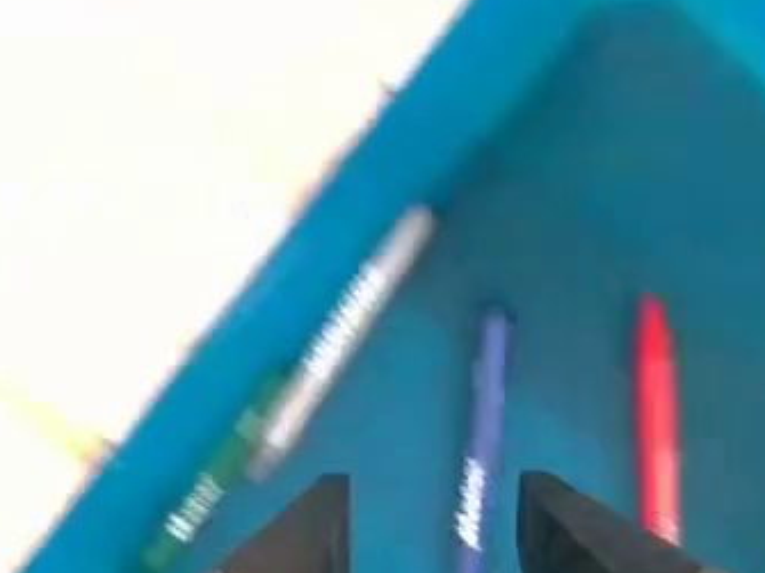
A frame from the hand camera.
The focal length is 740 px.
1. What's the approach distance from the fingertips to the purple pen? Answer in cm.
8.1 centimetres
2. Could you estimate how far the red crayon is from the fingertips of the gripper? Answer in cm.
9.6 centimetres
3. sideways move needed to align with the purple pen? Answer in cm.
1.8 centimetres right
